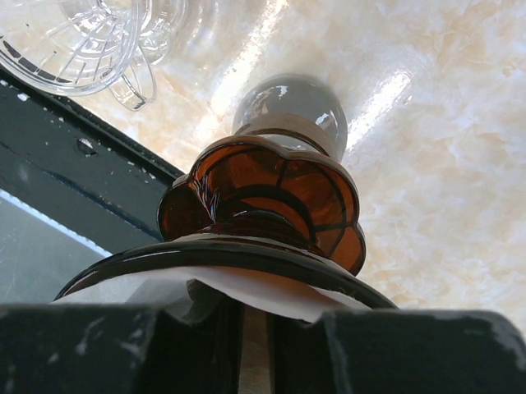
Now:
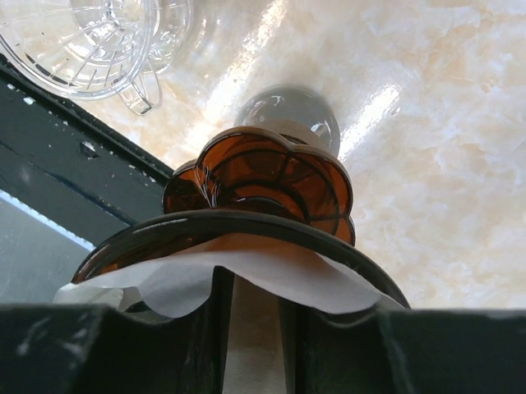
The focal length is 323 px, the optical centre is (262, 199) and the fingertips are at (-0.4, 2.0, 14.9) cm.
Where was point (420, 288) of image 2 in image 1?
[433, 285]
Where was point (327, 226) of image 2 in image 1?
[333, 235]
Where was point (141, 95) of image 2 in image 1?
[133, 89]
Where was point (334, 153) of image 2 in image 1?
[341, 147]
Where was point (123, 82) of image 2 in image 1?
[113, 76]
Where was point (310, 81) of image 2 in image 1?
[314, 69]
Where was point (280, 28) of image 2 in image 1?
[281, 12]
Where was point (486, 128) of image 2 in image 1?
[506, 116]
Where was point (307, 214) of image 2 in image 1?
[312, 225]
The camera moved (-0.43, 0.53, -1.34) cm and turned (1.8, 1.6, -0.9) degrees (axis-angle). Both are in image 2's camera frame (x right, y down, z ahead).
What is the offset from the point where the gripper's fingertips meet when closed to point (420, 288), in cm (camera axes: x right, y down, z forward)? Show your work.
Same point in image 1: (433, 285)
Lens distortion: small
With the camera's turn undone = (433, 285) rotated by (-1.8, -1.6, 0.9) degrees = (422, 297)
Disparity in y = 297 - 288 = 9 px, too small to triangulate
Depth by eye ~ 33.4 cm
Right of the camera ~ 16.5 cm
Down from the camera ~ 9.3 cm
From the fingertips = (right, down, depth) - fingertips = (16.5, 9.3, 33.4) - (-0.4, 2.0, 14.9) = (16.9, 7.3, 18.5) cm
Between the fingers? no
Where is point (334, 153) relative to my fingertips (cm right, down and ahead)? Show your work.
Same point in image 1: (341, 147)
Lens distortion: small
With the camera's turn undone = (341, 147) rotated by (-1.8, -1.6, 0.9) degrees = (332, 159)
Disparity in y = 159 - 153 = 6 px, too small to triangulate
Depth by eye ~ 27.1 cm
Right of the camera = (x - centre x) * depth / focal length = (334 - 262) * 27.1 / 323 = 6.0 cm
Down from the camera = (y - centre y) * depth / focal length = (153 - 199) * 27.1 / 323 = -3.9 cm
From the fingertips = (right, down, depth) - fingertips = (6.0, -3.9, 27.1) - (-0.4, 2.0, 14.9) = (6.4, -5.9, 12.2) cm
Between the fingers? no
